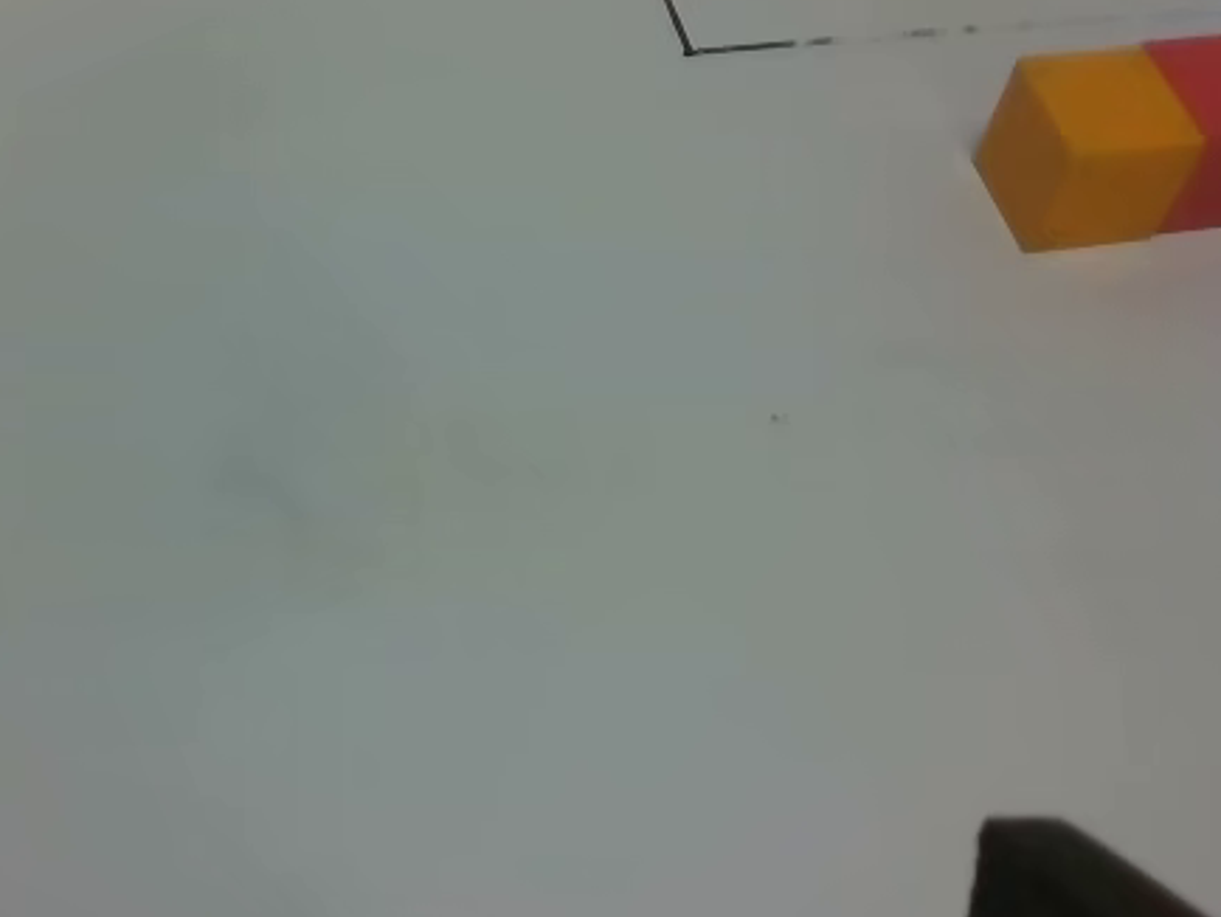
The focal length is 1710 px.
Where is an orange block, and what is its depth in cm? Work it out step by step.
Location: (1090, 153)
Opposite edges: (976, 160), (1203, 137)
Size in pixels = sqrt((1203 - 976)**2 + (160 - 137)**2) = 228 px
Real size ~ 6.1 cm
Distance = focal length * real size / size in pixels = 1710 * 6.1 / 228 = 45.8 cm
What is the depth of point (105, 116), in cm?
50.6
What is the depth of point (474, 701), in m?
0.396
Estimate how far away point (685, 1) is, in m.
0.546
